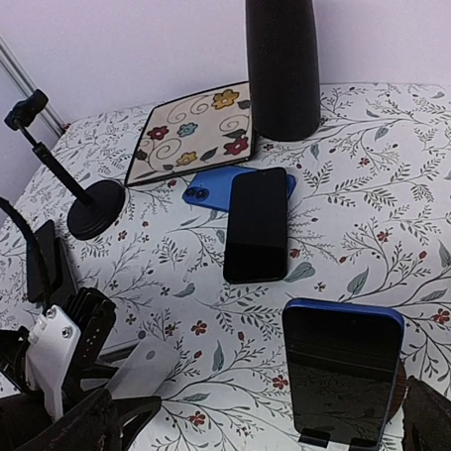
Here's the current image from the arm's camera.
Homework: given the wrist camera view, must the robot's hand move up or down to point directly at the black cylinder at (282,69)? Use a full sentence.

The gripper, to aim squarely at the black cylinder at (282,69), must move in the image up.

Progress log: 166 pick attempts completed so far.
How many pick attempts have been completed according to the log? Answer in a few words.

166 pick attempts

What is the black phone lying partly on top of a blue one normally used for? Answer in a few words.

Calls, messages and apps

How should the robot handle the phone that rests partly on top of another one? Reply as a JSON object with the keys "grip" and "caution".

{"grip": "hold it gently by its side edges", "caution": "lift it straight up so the screen and the item below are not scratched"}

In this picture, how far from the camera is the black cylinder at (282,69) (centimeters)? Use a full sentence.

The picture puts the black cylinder at (282,69) at a depth of 36.1 centimetres.

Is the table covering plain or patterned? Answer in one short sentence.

The table covering is patterned with leaves and small flowers.

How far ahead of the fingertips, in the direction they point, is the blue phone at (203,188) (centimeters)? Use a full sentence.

The axial distance from the jaws to the blue phone at (203,188) is 37.0 centimetres.

